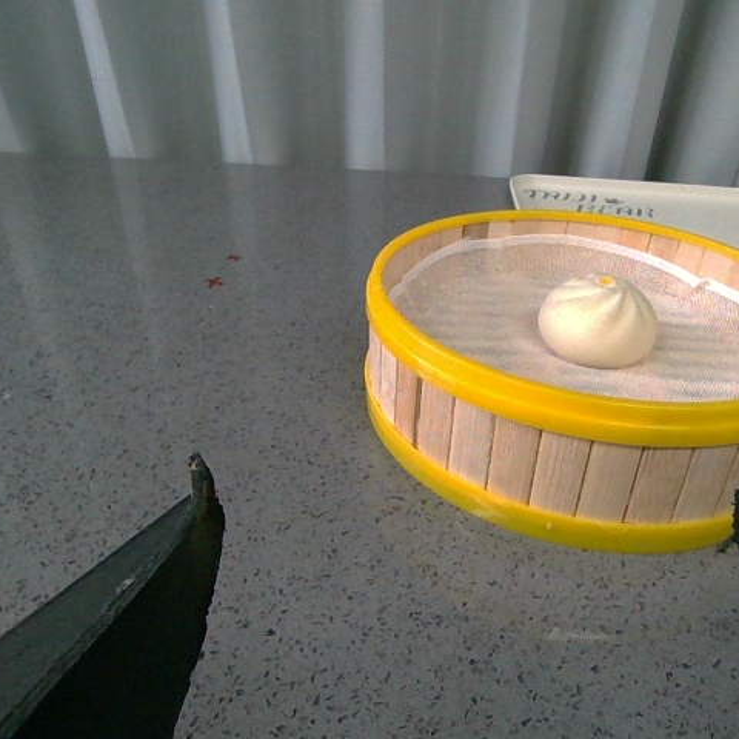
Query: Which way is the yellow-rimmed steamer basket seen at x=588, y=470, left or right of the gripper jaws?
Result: right
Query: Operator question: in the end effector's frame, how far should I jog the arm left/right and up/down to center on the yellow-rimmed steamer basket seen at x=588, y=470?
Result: 5.1 centimetres right / 6.7 centimetres down
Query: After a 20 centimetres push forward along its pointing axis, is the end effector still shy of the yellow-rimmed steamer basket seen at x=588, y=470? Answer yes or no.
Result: no
